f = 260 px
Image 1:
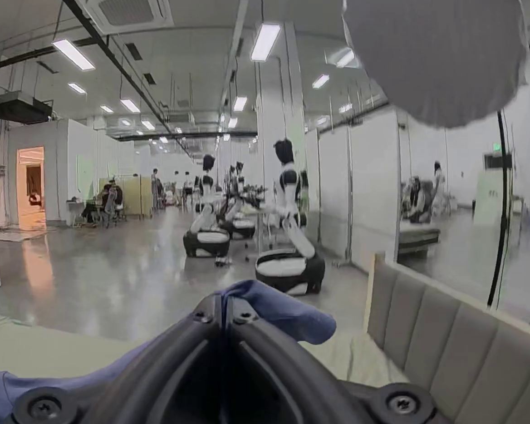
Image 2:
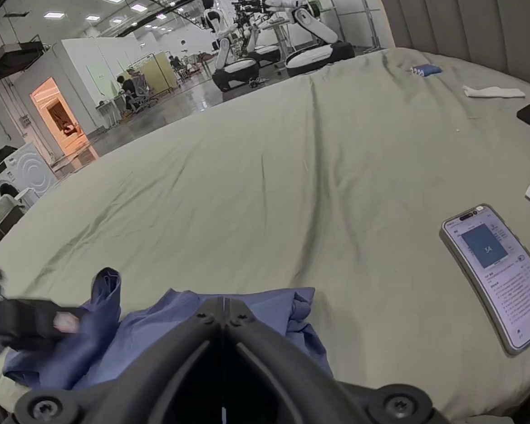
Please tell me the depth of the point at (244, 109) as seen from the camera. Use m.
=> 0.81m
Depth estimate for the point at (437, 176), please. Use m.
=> 0.29m
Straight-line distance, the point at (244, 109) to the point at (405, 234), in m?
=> 0.70m
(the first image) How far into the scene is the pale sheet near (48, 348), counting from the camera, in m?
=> 0.73m
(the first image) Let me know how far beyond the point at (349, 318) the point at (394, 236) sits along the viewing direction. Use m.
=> 0.40m
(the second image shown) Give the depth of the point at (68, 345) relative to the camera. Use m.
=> 0.19m
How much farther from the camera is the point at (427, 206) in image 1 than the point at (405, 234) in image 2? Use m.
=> 4.26m
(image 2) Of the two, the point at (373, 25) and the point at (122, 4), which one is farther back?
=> The point at (122, 4)
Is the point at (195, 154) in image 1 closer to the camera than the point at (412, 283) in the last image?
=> No
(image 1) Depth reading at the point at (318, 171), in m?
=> 4.36m
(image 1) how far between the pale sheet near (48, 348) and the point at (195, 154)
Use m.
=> 7.66m
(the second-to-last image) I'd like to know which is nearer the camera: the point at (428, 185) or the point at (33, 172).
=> The point at (428, 185)
